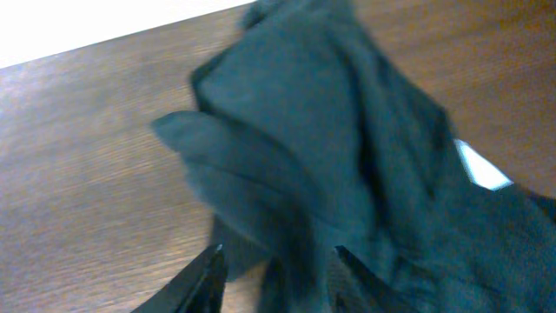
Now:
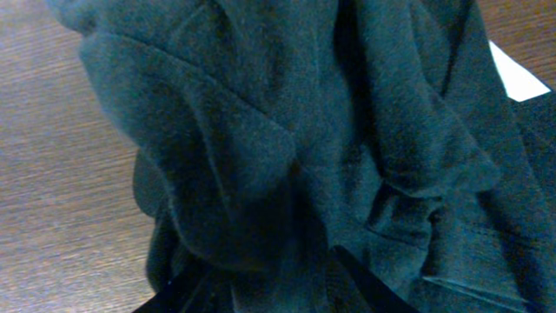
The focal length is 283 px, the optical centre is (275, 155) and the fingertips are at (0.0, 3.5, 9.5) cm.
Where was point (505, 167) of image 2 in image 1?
[482, 239]
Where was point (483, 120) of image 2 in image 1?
[462, 205]
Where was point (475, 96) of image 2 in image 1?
[455, 186]
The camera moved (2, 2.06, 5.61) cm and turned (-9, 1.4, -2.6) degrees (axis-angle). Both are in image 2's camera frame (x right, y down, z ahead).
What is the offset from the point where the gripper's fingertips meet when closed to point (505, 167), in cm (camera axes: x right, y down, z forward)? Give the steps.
Same point in image 1: (482, 239)
Lens distortion: small
Corrected for the turn = (482, 239) rotated by (9, -1.4, 2.6) degrees = (462, 200)
Disparity in x = 462 - 505 = -43 px
Pixels from centre = 462 - 275 = 187 px
Depth = (focal length × move right - pixels from centre × move ahead) / disparity = (283 × 2 - 187 × 5.61) / (-43) = (566 - 1049.07) / (-43) = -483.07 / (-43) = 11.2 cm
Right of the camera = (x - centre x) × depth / focal length = (505 - 275) × 11.2 / 283 = 9.1 cm
Down from the camera = (y - centre y) × depth / focal length = (167 - 155) × 11.2 / 283 = 0.5 cm
From the fingertips = (right, down, depth) - fingertips = (9.1, 0.5, 11.2) - (0.0, 3.5, 9.5) = (9.1, -3.0, 1.7) cm
Would the fingertips close on that exact spot? no
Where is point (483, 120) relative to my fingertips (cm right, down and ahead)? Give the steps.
Same point in image 1: (462, 205)
Lens distortion: small
Corrected for the turn = (462, 205) rotated by (9, -1.4, 2.6) degrees = (448, 168)
Disparity in y = 168 - 120 = 48 px
Pixels from centre = 168 - 155 = 13 px
Depth = (focal length × move down - pixels from centre × move ahead) / disparity = (283 × 2.06 - 13 × 5.61) / 48 = (582.98 - 72.93) / 48 = 510.05 / 48 = 10.6 cm
Right of the camera = (x - centre x) × depth / focal length = (483 - 275) × 10.6 / 283 = 7.8 cm
Down from the camera = (y - centre y) × depth / focal length = (120 - 155) × 10.6 / 283 = -1.3 cm
From the fingertips = (right, down, depth) - fingertips = (7.8, -1.3, 10.6) - (0.0, 3.5, 9.5) = (7.8, -4.8, 1.1) cm
Would the fingertips close on that exact spot? no
